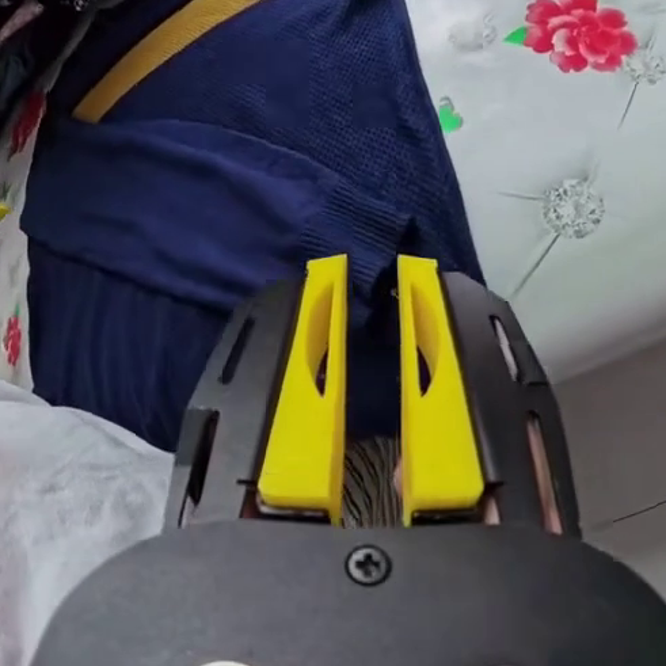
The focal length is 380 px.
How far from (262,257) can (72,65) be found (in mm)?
563

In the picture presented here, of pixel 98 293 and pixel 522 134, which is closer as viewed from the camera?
pixel 522 134

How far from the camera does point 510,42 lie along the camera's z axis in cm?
19.4

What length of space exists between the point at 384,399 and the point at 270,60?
286 mm

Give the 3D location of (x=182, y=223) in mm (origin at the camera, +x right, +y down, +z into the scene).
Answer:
(-129, -90, 300)

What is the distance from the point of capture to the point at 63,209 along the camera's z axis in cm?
39.9

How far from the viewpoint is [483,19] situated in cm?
20.0

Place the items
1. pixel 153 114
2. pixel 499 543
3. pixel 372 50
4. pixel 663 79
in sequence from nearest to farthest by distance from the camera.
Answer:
pixel 499 543 < pixel 663 79 < pixel 372 50 < pixel 153 114

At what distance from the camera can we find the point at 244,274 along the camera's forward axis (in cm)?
26.7

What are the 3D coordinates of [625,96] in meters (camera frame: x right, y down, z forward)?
(0.186, -0.142, 0.164)

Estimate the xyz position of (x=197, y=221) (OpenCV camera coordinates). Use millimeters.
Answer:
(-113, -88, 292)

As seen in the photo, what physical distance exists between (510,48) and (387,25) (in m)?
0.10

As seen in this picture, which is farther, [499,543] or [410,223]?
[410,223]

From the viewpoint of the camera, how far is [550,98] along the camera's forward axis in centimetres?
18.6

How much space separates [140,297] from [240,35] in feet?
0.86

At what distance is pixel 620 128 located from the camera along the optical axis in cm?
16.8

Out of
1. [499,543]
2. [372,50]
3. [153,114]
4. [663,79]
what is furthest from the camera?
[153,114]

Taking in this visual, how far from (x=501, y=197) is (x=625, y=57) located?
0.14 metres

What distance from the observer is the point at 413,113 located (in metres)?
0.22

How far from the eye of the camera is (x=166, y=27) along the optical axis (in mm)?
334

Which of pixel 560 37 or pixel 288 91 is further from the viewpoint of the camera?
pixel 288 91

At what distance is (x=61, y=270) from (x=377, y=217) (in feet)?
1.32

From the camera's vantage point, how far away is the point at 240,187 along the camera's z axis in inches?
10.69
